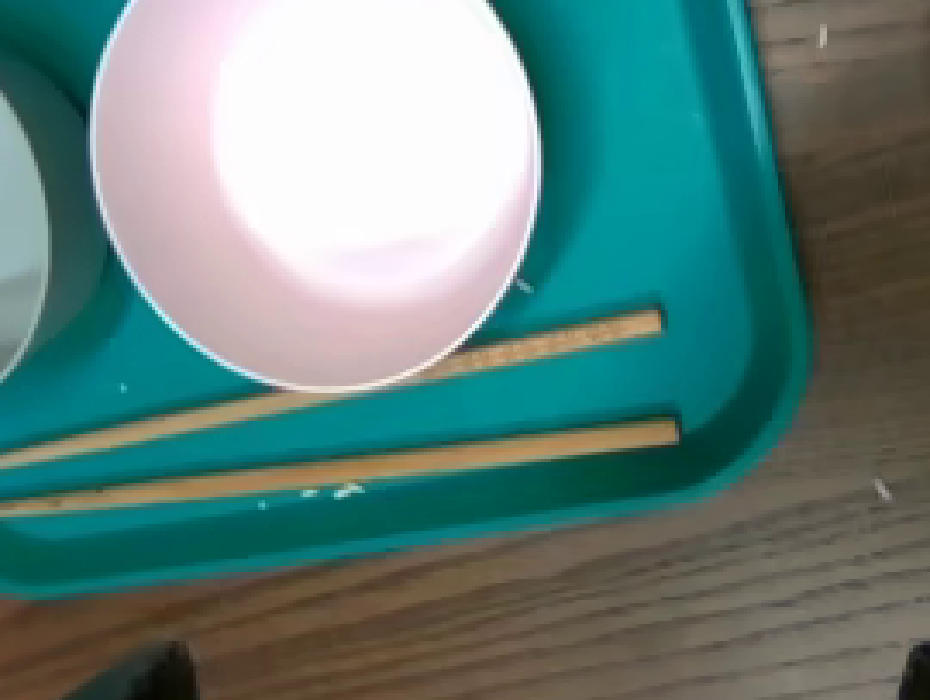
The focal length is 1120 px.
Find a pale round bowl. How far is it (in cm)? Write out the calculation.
Location: (318, 153)
Endpoints: (94, 150), (539, 150)
Span in pixels = 539 - 94 = 445 px
Real span: about 11.7 cm
Depth = focal length * real span / span in pixels = 1120 * 11.7 / 445 = 29.4 cm
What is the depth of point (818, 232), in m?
0.300
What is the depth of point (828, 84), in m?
0.292
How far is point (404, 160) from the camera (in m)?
0.316
